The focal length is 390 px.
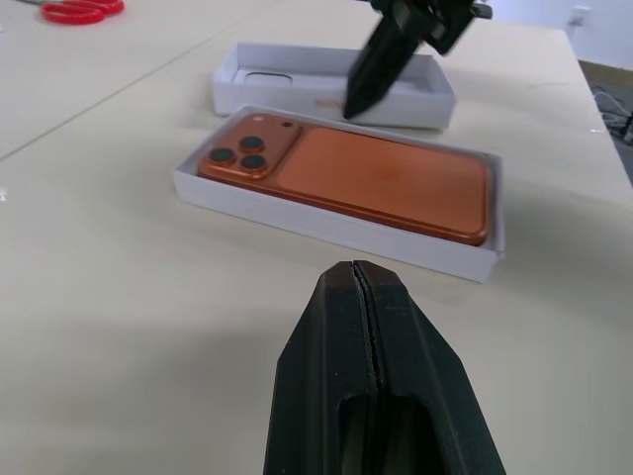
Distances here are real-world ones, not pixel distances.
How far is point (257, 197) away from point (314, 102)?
12.7cm

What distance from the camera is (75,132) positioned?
27.9 centimetres

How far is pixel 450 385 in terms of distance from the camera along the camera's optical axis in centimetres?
6.1

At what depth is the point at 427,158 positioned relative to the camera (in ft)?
0.77

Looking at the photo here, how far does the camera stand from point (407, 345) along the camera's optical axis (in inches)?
2.53

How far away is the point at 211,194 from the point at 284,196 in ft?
0.14

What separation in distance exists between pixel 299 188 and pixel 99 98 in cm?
22.3

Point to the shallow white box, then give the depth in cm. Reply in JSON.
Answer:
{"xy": [326, 229], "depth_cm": 20.6}

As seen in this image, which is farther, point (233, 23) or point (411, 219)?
point (233, 23)

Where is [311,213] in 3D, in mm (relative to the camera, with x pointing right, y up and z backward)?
(-3, 14, -202)

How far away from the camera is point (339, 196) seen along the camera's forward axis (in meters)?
0.20

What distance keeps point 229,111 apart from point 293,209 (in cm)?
14.0

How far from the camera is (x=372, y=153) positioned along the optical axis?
23.5 cm

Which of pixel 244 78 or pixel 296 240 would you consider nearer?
pixel 296 240

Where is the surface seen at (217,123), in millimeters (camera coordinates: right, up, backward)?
(-76, 89, -297)

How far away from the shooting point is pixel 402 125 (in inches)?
11.98

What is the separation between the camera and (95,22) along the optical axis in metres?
0.45

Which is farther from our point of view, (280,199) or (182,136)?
(182,136)
